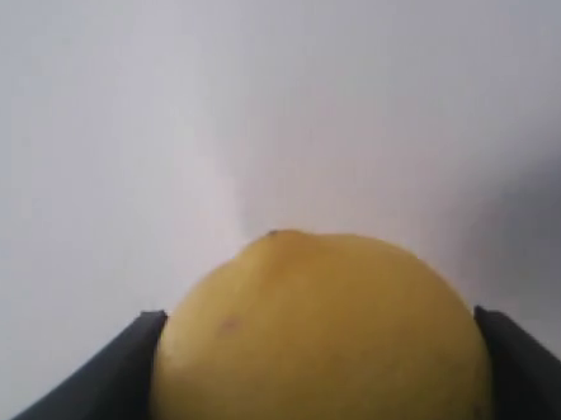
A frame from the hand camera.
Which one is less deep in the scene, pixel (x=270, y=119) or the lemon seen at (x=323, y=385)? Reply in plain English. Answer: For pixel (x=270, y=119) versus the lemon seen at (x=323, y=385), closer to the camera is the lemon seen at (x=323, y=385).
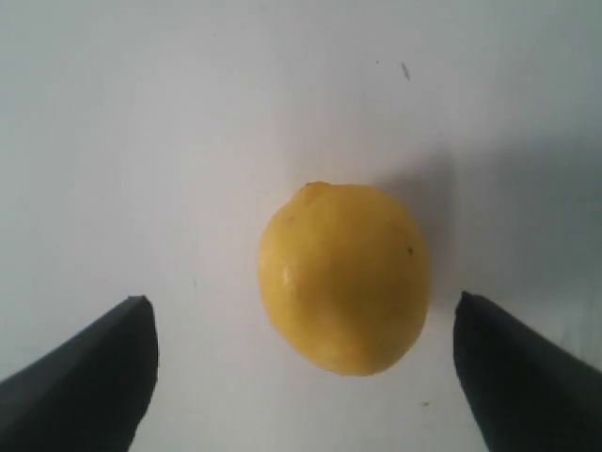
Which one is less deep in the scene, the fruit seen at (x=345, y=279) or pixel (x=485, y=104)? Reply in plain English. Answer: For the fruit seen at (x=345, y=279) versus pixel (x=485, y=104), closer to the camera is the fruit seen at (x=345, y=279).
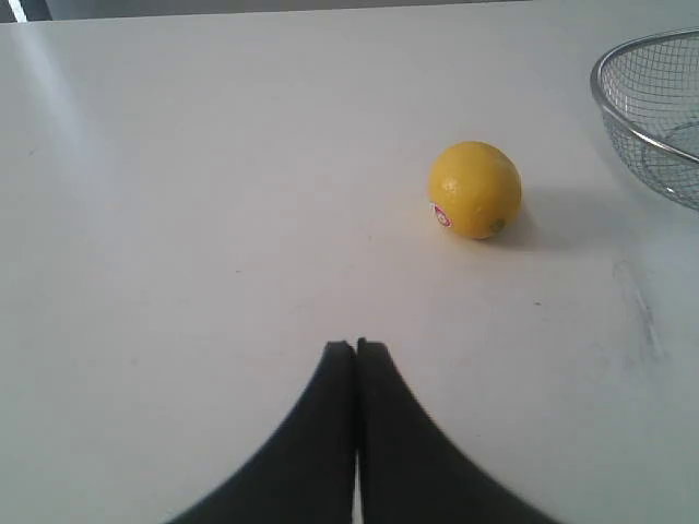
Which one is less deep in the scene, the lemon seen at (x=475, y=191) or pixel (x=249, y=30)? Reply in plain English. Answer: For the lemon seen at (x=475, y=191) versus pixel (x=249, y=30), closer to the camera is the lemon seen at (x=475, y=191).
